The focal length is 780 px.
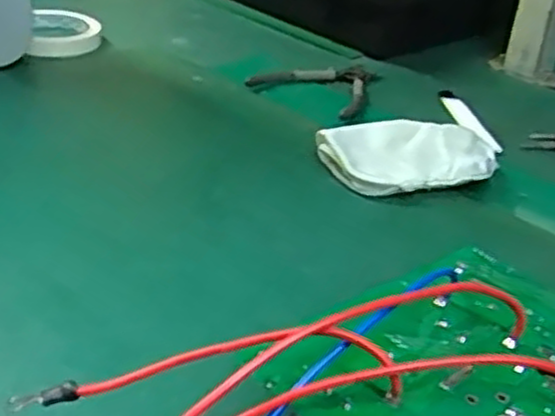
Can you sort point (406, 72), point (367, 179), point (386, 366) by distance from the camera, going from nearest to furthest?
point (386, 366)
point (367, 179)
point (406, 72)

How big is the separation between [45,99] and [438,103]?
363 mm

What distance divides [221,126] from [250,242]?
0.168 meters

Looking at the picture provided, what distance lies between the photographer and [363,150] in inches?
23.09

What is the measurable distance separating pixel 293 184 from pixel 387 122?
10.3 centimetres

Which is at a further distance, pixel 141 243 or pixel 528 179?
pixel 528 179

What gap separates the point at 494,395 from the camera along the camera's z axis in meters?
0.311

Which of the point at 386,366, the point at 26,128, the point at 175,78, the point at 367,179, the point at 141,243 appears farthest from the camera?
the point at 175,78

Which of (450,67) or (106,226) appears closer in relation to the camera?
(106,226)

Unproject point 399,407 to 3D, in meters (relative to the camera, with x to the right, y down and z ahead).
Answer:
(0.047, 0.078, 0.303)

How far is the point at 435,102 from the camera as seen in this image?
754mm

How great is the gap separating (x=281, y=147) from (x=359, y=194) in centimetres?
9.1

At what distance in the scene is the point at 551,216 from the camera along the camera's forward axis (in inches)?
21.62

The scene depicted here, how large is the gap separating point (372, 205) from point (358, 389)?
10.23 inches

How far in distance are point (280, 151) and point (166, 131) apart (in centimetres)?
10.1

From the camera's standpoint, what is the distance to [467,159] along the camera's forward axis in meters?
0.584

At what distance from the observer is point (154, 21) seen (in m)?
0.857

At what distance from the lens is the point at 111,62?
0.759m

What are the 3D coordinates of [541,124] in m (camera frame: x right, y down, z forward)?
(0.238, -0.075, 0.698)

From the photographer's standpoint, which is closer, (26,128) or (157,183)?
(157,183)

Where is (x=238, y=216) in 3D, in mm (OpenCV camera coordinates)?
(-26, 6, 527)

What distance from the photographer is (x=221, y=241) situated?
508 millimetres

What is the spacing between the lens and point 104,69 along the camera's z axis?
746 millimetres
